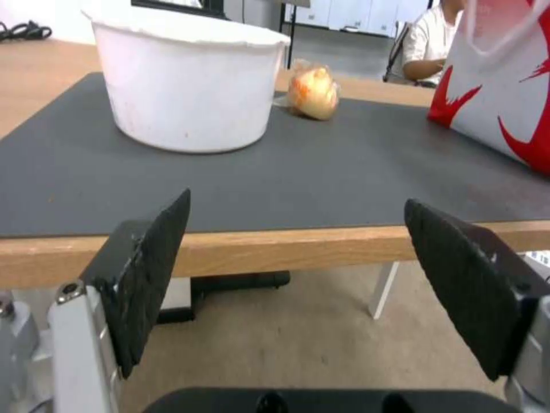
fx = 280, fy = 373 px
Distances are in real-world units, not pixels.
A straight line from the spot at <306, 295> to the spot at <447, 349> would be 648 mm long.
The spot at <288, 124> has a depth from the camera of 440 mm.
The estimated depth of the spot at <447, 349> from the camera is 1237 mm.
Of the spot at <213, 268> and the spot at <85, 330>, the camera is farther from the spot at <213, 268>.
